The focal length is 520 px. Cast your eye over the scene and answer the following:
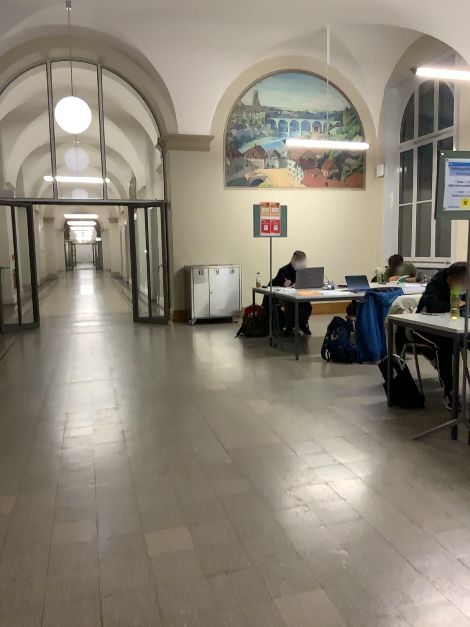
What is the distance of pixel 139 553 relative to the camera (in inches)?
85.7

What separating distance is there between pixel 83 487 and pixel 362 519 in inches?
57.0

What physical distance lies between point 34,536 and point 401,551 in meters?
1.59

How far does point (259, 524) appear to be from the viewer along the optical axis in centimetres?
238

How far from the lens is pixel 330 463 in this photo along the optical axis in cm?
305

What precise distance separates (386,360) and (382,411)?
0.45 m

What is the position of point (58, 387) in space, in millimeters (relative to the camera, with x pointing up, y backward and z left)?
(-737, -4793, 1608)

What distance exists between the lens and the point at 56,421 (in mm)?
3891

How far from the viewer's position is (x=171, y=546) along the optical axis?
2.23 meters

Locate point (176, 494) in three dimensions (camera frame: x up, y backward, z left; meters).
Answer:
(-0.96, -2.68, 0.30)

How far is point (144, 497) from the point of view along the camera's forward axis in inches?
105

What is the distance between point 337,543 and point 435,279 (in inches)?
102

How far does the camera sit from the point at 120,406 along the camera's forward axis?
4.19 metres

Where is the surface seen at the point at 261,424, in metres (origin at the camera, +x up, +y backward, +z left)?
(-0.84, -3.74, -0.20)

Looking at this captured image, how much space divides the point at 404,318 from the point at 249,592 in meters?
2.47

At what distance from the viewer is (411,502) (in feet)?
8.43

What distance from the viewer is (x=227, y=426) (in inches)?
146
